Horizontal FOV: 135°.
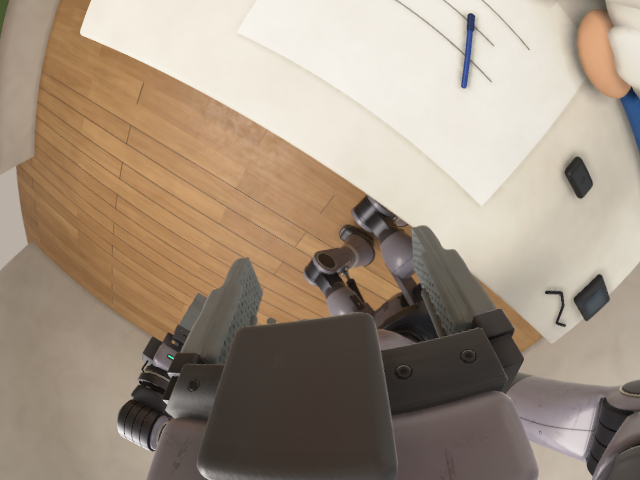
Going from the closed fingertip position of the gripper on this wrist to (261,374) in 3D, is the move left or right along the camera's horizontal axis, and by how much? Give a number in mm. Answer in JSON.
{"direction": "left", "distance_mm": 18}

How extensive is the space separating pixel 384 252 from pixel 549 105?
613 millimetres

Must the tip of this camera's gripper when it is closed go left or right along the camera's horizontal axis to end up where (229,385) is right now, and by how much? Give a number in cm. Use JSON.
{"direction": "left", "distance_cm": 2.4}

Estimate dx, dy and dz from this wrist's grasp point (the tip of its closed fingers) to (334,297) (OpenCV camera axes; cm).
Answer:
(4.5, 19.3, 79.8)

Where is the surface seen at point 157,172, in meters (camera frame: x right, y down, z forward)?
(-0.933, -0.388, 1.330)

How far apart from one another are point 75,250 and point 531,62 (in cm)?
312.6

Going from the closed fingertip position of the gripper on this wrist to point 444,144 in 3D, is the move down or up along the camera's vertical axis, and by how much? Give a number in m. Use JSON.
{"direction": "up", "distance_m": 0.193}

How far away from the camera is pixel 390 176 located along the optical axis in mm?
506

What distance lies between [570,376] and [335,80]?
2648 mm

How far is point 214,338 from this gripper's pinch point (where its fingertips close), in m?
0.08

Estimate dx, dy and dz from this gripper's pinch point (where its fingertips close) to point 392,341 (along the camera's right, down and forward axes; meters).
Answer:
(0.131, 0.180, 0.322)

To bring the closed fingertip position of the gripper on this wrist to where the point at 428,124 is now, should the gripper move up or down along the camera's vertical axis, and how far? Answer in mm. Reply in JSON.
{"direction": "up", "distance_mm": 224}

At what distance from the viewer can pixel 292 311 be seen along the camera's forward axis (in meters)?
1.81

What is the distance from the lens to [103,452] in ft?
4.07

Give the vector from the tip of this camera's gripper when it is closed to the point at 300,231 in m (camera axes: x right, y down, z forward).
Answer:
(-0.112, -0.059, 1.294)

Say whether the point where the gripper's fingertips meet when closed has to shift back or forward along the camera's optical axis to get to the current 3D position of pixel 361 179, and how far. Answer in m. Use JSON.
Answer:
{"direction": "forward", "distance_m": 0.358}

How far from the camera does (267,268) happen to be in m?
1.62

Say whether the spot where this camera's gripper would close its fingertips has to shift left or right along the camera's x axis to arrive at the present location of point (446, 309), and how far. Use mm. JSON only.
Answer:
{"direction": "right", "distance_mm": 40}

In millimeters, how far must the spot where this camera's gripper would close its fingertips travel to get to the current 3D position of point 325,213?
1228

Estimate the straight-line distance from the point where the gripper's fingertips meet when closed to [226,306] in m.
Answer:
0.07
